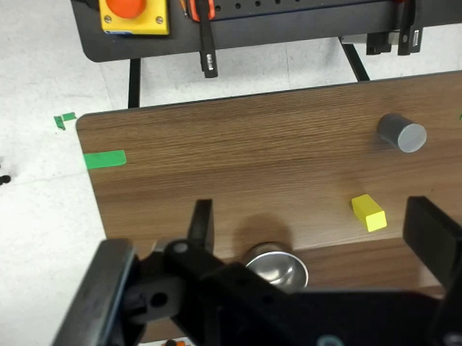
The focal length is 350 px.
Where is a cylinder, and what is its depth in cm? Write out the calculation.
Pixel: (402, 132)
Opposite edges: (379, 122), (423, 144)
Size in pixels = √((423 − 379)² + (144 − 122)²) = 49 px
Real size ≈ 7.4 cm
Distance from the camera = focal length × real size / size in pixels = 350 × 7.4 / 49 = 52.9 cm
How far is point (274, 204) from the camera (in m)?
0.594
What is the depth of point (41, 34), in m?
1.080
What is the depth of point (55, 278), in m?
1.440
